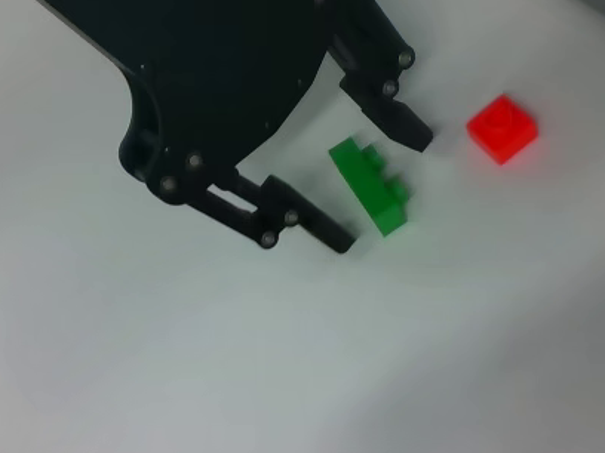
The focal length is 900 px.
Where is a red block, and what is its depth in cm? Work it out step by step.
Position in the image: (503, 129)
Edge pixels: (482, 147), (525, 111)
Span in pixels = √((525 − 482)² + (147 − 111)²) = 56 px
Actual span ≈ 1.8 cm
Distance from the camera = focal length × actual span / span in pixels = 900 × 1.8 / 56 = 28.9 cm
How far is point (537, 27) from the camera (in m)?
0.307
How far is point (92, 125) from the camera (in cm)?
36.9
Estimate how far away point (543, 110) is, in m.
0.295
